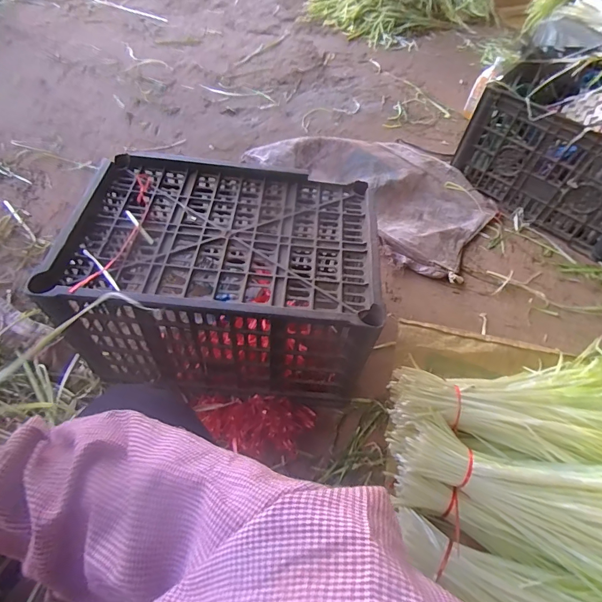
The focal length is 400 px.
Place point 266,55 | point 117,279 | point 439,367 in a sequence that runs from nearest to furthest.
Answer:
point 117,279 → point 439,367 → point 266,55

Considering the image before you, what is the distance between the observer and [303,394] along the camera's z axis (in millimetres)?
760

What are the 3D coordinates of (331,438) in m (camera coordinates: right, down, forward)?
(0.055, 0.251, 0.738)

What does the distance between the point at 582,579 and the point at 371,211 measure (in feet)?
2.08

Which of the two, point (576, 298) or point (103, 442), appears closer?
point (103, 442)

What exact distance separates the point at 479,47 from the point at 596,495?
2018mm

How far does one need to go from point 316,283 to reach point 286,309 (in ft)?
0.28

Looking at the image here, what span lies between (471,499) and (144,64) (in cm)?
167.8

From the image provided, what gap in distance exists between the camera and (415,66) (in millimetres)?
1638

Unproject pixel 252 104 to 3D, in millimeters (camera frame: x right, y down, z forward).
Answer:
(-170, -692, 1388)

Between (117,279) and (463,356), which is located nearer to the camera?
(117,279)

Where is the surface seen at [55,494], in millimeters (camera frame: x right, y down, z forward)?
(-164, 129, 270)

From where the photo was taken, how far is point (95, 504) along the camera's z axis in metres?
0.26

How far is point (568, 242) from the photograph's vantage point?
109.2cm

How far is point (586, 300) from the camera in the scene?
991 millimetres

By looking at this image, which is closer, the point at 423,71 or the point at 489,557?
the point at 489,557

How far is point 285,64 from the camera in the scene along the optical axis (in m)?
1.60

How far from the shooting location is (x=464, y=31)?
196.0cm

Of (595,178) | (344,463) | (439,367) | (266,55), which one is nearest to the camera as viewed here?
(344,463)

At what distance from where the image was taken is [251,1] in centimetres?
195.4

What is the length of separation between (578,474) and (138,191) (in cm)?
85.5

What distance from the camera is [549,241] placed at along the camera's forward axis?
110.3cm

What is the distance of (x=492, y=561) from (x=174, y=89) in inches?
62.28
